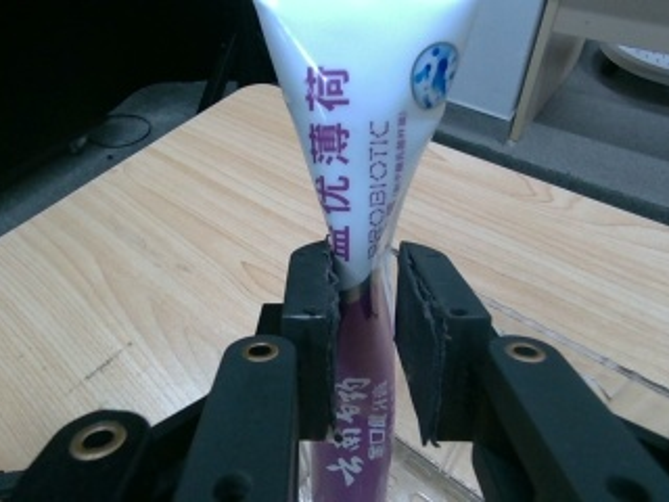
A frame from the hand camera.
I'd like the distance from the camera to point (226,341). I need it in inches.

10 in

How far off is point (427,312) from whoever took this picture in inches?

3 in

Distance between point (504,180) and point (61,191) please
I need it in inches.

55 in

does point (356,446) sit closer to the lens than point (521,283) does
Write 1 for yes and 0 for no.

1

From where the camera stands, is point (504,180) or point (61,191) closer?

Point (504,180)

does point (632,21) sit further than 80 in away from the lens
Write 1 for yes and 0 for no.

0

